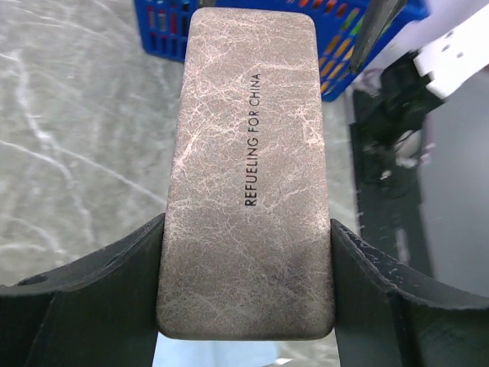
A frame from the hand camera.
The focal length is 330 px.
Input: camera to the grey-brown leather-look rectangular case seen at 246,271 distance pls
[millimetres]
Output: 120 mm.
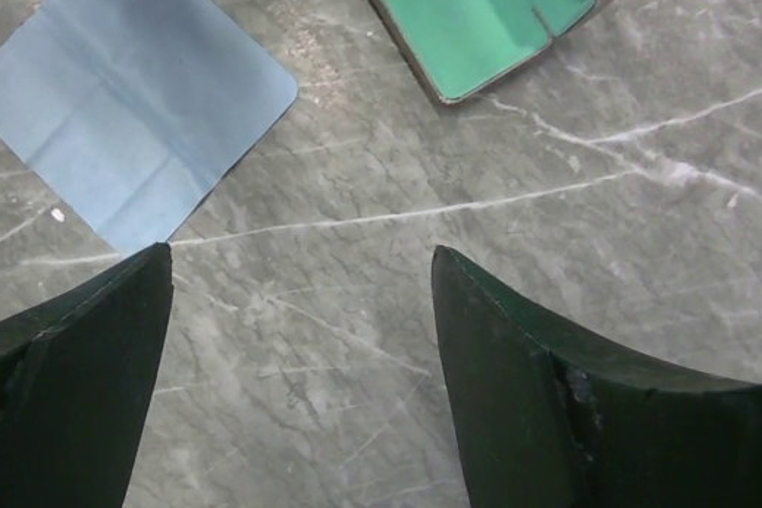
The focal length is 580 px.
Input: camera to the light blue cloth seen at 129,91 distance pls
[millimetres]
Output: 313 mm.
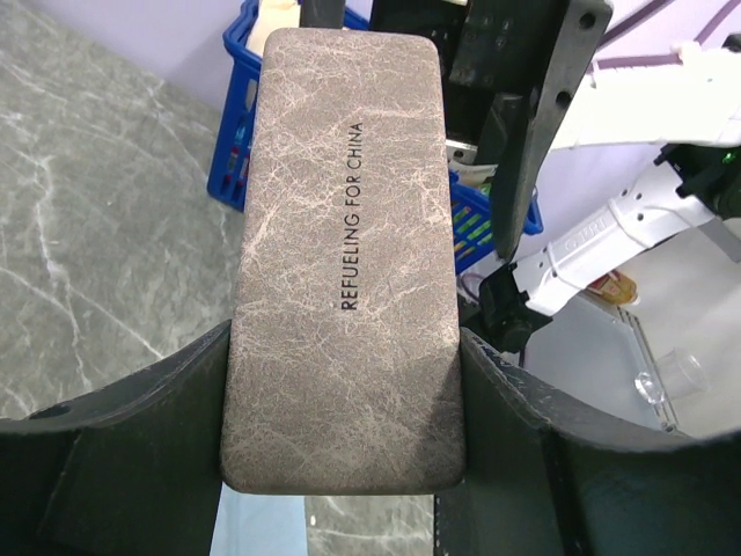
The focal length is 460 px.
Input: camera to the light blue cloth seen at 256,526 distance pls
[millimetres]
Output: 379 mm.
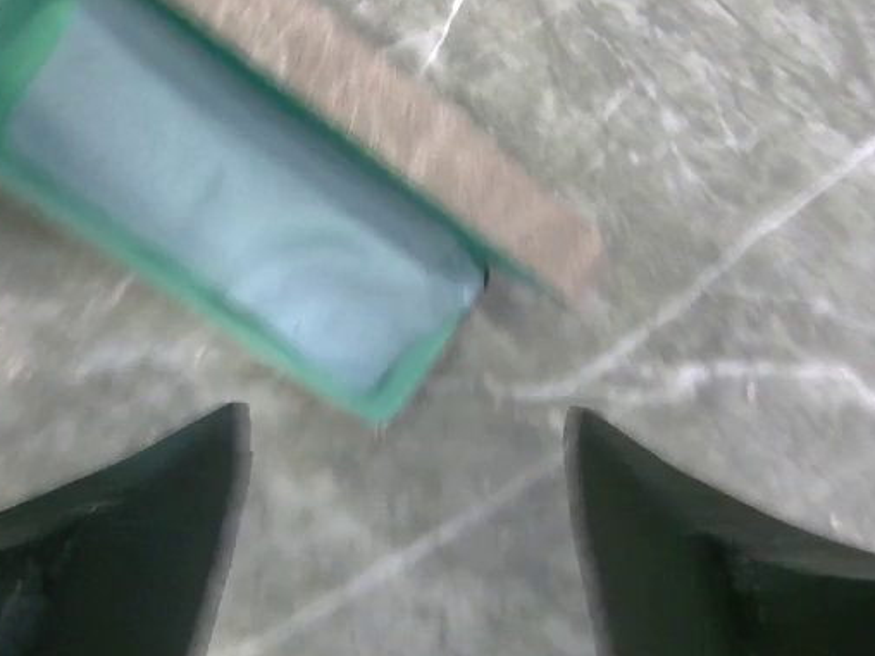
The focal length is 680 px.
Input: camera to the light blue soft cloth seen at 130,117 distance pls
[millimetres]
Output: 198 mm.
